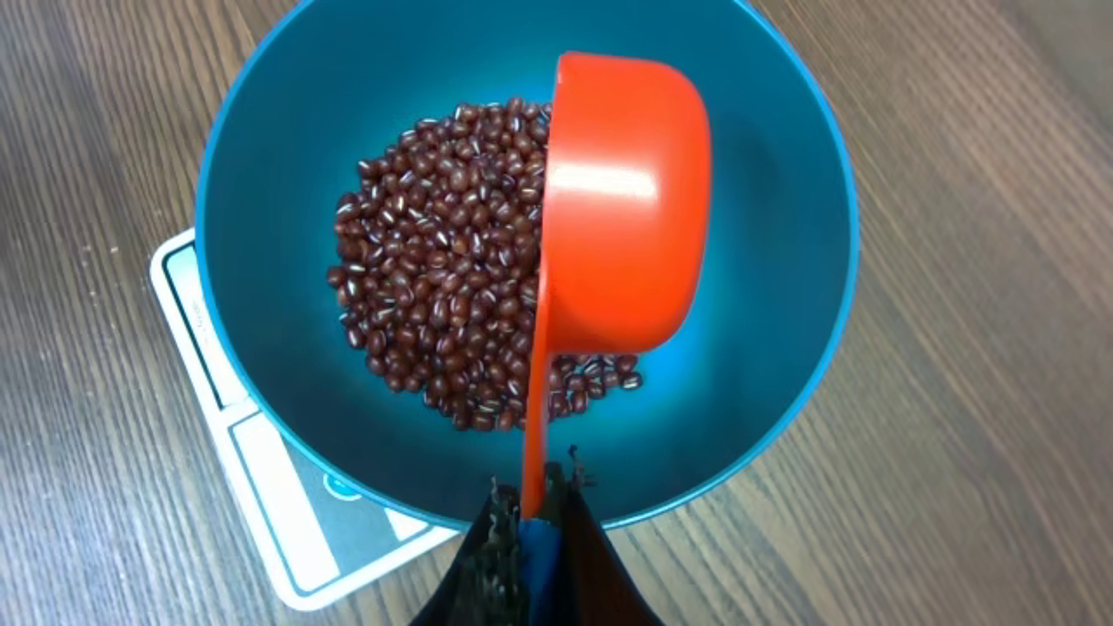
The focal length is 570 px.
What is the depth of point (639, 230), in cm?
9.6
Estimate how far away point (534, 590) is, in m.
0.065
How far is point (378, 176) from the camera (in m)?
0.196
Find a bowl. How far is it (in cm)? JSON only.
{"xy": [366, 66], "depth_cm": 17.9}
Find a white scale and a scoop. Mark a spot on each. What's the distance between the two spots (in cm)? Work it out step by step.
White scale: at (334, 541), depth ≈ 19.8 cm
Scoop: at (628, 171), depth ≈ 9.5 cm
Difference across the image ≈ 13.8 cm
Depth difference = 19.8 - 9.5 = 10.3 cm
Total distance = √(difference across the image² + depth difference²) = √(13.8² + 10.3²) = 17.2 cm
